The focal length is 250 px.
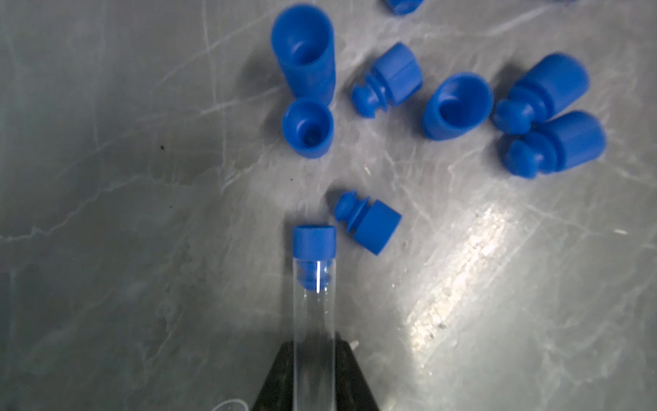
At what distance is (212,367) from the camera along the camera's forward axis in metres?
0.098

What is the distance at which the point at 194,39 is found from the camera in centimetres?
9.6

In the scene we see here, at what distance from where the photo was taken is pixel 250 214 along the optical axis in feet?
0.312

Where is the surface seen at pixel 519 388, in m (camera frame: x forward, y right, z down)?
(0.089, 0.068, 0.061)

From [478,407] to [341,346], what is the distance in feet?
0.179

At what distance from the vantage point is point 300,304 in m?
0.091

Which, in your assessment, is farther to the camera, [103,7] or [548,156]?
[103,7]

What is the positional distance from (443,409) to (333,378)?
42 mm

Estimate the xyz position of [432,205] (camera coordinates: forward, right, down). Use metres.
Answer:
(0.090, 0.037, 0.000)

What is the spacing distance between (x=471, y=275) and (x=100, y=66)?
0.162 m

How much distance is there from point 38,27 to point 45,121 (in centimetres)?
3.6

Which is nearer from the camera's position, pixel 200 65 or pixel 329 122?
pixel 329 122

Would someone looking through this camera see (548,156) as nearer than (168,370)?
Yes

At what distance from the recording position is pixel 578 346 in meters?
0.087

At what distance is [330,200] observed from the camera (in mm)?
93

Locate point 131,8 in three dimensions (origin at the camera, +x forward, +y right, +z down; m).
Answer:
(0.097, -0.078, -0.072)

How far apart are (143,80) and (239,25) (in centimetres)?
4.3

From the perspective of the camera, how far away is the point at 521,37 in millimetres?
87

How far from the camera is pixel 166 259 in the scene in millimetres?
98

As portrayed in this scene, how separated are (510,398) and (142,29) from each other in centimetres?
18.9

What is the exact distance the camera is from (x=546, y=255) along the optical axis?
0.286 ft
